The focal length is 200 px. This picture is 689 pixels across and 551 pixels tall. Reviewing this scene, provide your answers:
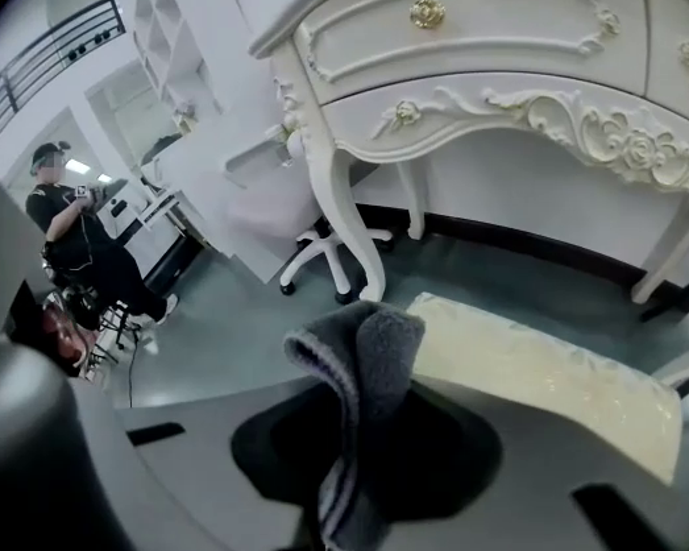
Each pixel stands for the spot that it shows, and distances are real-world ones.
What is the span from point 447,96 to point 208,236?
173.2 cm

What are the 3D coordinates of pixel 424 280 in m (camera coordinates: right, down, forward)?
(0.306, 0.018, 0.718)

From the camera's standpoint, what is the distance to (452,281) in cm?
66.5

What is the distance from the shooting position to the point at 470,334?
149 mm

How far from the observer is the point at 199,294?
4.308 feet

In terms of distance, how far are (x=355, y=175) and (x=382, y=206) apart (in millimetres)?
380

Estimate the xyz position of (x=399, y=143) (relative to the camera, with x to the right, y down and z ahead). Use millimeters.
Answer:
(65, -167, 215)

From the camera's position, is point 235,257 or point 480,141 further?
point 235,257

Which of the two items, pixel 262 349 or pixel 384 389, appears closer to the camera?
pixel 384 389

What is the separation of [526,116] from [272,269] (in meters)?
1.086

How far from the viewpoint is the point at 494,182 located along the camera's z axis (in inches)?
19.66

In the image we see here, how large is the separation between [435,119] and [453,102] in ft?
0.093

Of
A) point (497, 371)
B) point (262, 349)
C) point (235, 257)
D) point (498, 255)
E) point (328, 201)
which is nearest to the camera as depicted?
point (497, 371)

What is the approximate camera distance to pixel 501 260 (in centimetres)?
61.7

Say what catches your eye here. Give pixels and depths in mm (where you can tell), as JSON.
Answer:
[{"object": "dark grey cloth", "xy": [368, 367], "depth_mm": 78}, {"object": "ornate white dressing table", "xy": [535, 62]}]

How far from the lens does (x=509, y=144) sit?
38.8cm

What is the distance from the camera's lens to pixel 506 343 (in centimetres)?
13.1

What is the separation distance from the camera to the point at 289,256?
1085 mm
